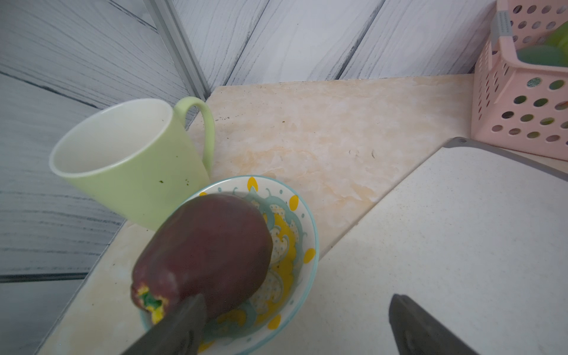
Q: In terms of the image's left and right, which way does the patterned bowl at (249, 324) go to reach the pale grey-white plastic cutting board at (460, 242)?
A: right
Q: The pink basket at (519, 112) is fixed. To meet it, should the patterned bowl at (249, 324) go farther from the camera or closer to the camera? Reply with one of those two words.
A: farther
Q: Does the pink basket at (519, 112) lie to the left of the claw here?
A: no
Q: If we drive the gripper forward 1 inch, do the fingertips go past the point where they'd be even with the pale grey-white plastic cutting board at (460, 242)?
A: no
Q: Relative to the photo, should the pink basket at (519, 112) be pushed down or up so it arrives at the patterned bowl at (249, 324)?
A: down
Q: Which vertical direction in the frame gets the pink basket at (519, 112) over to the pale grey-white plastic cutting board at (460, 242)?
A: down
